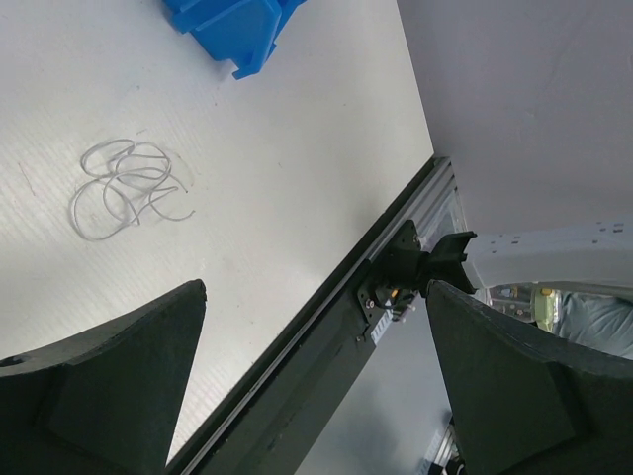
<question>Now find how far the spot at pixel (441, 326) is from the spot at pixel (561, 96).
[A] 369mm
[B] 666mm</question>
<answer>B</answer>
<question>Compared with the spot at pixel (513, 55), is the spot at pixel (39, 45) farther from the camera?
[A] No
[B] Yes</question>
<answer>A</answer>
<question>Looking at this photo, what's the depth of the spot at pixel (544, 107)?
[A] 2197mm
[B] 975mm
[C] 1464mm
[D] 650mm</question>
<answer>D</answer>
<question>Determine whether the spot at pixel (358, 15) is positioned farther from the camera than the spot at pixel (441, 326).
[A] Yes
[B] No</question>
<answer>A</answer>
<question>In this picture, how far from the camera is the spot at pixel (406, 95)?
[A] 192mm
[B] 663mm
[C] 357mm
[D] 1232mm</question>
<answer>B</answer>
